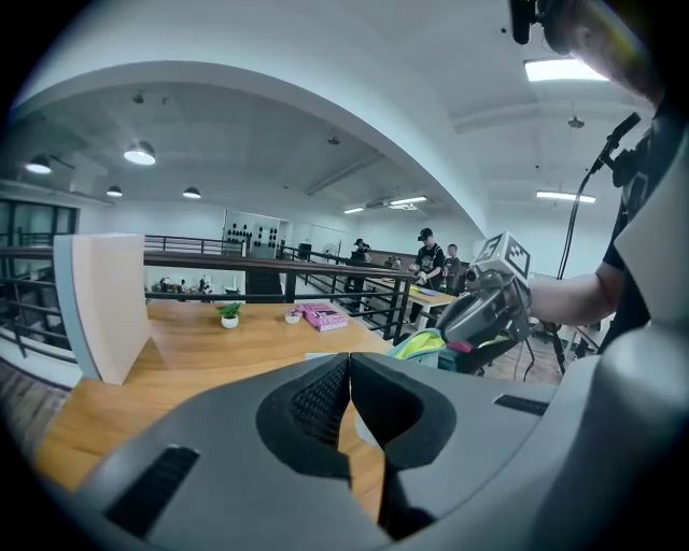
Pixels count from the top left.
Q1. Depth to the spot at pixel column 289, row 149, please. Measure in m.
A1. 3.2 m

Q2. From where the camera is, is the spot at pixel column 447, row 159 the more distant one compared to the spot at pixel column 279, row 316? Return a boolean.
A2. true

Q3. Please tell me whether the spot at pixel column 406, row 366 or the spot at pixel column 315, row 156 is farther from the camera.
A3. the spot at pixel column 315, row 156

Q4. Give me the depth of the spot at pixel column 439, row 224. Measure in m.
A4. 4.6 m

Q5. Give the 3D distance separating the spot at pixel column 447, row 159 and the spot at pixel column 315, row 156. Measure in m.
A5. 3.0 m

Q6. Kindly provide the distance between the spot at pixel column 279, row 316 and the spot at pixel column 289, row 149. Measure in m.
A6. 4.1 m

